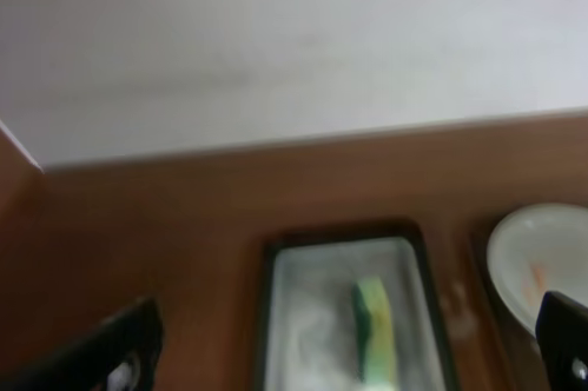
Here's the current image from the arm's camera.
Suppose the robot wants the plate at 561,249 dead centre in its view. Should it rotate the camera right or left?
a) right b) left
a) right
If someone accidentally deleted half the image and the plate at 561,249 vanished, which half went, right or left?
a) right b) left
a) right
